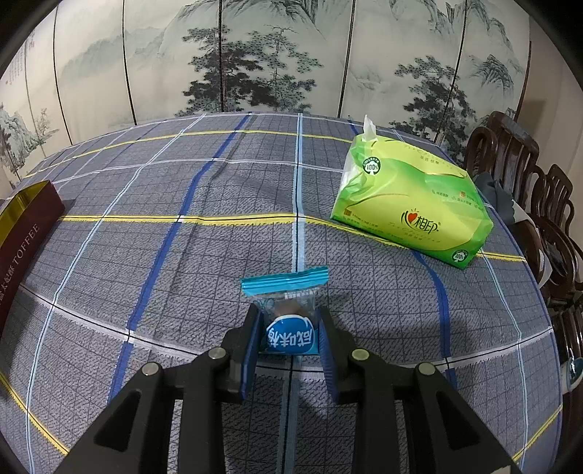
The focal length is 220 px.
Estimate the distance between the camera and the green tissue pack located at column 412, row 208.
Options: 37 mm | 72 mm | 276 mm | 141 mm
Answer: 141 mm
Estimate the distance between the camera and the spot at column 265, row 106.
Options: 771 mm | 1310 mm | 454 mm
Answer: 771 mm
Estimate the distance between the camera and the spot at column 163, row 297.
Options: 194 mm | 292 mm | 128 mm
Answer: 128 mm
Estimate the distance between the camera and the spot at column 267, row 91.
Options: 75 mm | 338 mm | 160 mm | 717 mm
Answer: 717 mm
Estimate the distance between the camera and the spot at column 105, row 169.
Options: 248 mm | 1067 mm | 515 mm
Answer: 248 mm
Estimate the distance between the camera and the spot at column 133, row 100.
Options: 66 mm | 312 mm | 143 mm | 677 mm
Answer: 677 mm
